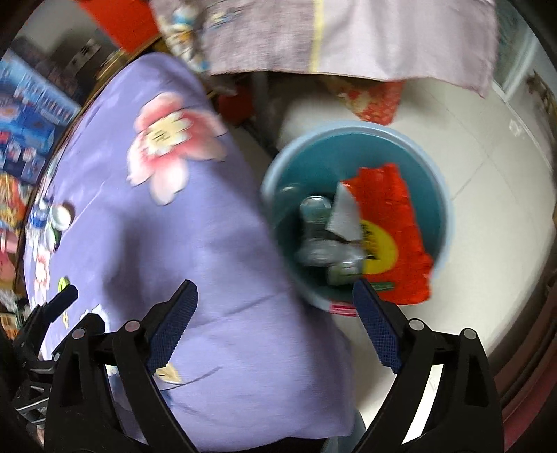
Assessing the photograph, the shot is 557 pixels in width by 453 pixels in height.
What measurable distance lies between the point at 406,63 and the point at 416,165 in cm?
25.9

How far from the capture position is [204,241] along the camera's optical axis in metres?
0.175

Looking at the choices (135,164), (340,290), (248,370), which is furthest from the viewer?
(340,290)

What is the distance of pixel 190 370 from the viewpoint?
0.156m

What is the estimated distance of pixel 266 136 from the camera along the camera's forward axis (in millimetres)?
694

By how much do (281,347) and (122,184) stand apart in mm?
268

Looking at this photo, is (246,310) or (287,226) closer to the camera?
(246,310)

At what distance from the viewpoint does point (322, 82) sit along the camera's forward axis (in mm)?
741

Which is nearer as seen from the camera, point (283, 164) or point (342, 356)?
point (342, 356)

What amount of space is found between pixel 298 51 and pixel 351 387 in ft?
1.702

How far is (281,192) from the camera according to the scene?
0.877 feet

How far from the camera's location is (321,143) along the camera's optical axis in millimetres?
262

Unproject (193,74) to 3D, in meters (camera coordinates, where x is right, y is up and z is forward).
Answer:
(-0.164, 0.297, 0.325)

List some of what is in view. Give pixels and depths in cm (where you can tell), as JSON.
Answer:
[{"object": "white tile floor", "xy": [487, 209]}, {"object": "teal bin", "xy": [348, 125], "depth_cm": 24.4}, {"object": "red box", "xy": [376, 101], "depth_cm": 55.1}, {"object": "red bag", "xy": [393, 216], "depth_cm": 24.8}]

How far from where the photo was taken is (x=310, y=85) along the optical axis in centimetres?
80.0

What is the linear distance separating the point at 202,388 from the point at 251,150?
2.499 ft

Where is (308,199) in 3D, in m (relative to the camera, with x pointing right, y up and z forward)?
(0.055, 0.042, 0.358)

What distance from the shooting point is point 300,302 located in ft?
0.588
